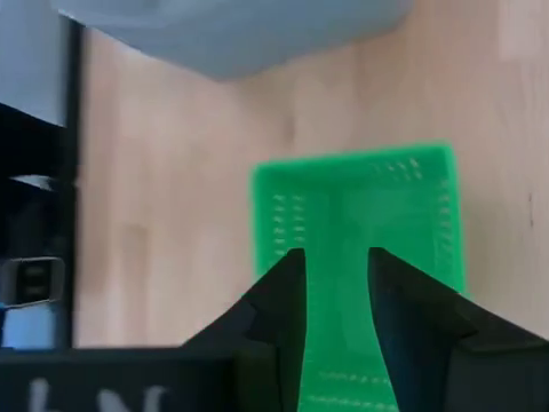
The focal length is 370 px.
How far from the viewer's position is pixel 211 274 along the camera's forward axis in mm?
315

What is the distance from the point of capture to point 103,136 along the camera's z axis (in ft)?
1.240

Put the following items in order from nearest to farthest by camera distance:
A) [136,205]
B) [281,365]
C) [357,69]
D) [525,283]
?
[281,365] → [525,283] → [357,69] → [136,205]

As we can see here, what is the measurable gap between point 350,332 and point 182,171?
19.4cm

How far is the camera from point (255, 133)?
30.1 centimetres

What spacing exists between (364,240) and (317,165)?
0.072 meters

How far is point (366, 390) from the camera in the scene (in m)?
0.246

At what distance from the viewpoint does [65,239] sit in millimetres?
387

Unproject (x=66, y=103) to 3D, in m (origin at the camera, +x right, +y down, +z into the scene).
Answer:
(-0.213, -0.105, 0.398)

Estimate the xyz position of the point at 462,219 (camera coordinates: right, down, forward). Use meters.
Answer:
(0.122, 0.009, 0.231)

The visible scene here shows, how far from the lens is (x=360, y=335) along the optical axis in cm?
25.4

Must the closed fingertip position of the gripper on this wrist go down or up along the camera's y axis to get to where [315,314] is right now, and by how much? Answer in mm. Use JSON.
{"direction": "down", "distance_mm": 58}

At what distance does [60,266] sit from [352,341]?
0.963 ft

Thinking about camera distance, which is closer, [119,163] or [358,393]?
[358,393]

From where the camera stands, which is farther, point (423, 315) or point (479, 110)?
point (479, 110)

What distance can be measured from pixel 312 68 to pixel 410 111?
8.2cm

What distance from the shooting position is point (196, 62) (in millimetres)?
285

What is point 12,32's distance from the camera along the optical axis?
1677mm

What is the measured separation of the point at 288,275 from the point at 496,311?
0.198 metres

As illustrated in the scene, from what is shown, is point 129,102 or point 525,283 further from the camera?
point 129,102

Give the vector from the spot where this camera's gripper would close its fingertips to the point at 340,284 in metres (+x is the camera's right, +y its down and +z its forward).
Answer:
(0.028, 0.037, 0.154)

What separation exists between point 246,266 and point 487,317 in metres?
0.245

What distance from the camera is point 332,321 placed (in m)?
0.262

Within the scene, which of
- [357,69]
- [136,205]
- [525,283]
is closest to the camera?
[525,283]

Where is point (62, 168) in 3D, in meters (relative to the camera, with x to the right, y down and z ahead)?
(-0.215, -0.038, 0.394)

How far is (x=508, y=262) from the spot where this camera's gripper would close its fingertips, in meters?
0.169

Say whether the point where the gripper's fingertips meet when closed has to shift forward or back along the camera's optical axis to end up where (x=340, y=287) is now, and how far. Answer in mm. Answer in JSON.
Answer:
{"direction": "forward", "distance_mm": 154}
